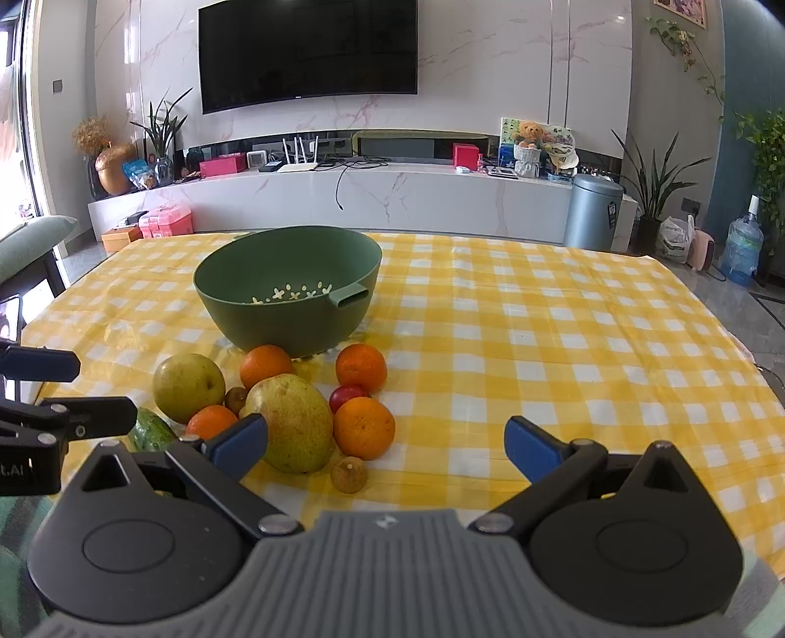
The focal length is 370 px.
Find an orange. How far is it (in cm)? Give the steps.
Location: (363, 426)
Endpoints: (356, 456), (371, 398)
Apparent size = sqrt((371 - 356)^2 + (456 - 398)^2) = 60 px
Physical size: about 4.3 cm
Depth = focal length * physical size / apparent size = 370 * 4.3 / 60 = 26.5 cm
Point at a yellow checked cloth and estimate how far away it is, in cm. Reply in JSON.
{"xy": [598, 346], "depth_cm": 36.6}
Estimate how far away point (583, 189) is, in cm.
136.9
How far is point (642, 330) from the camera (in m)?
0.392
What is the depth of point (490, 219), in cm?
169.6
